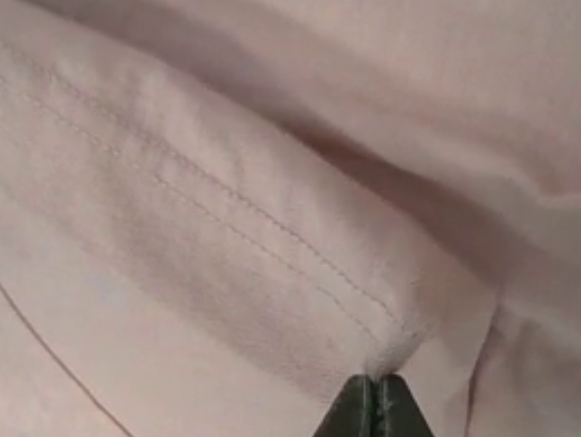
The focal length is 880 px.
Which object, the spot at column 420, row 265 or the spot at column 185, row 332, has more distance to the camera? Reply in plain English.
Of the spot at column 420, row 265 and the spot at column 185, row 332, the camera is farther from the spot at column 185, row 332.
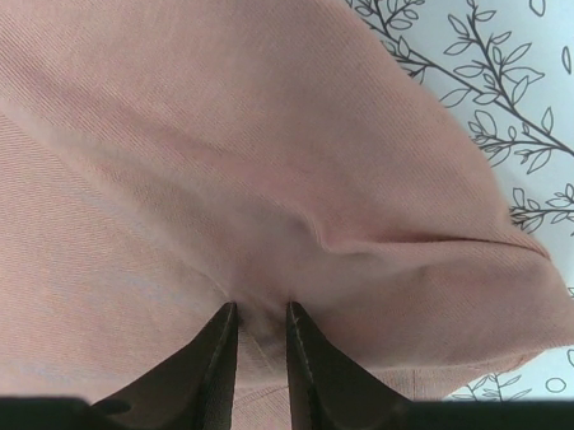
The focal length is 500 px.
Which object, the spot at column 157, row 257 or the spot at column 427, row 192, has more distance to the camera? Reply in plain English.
Of the spot at column 157, row 257 and the spot at column 427, row 192, the camera is farther from the spot at column 157, row 257.
